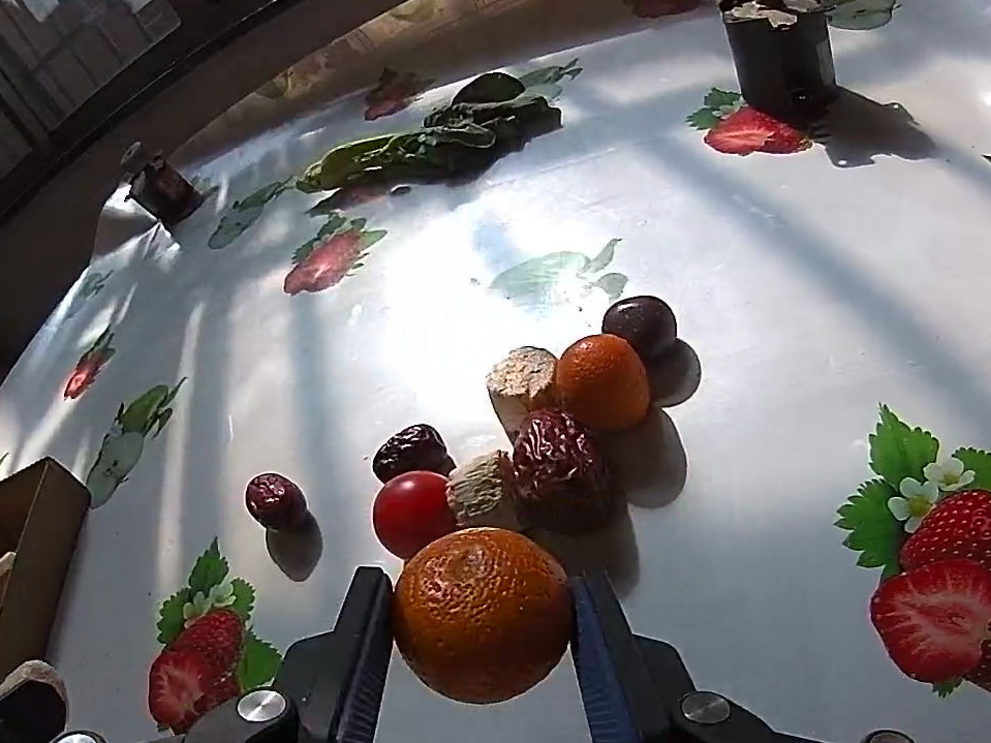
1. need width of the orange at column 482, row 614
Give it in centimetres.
3.3 centimetres
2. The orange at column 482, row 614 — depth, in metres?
0.106 metres
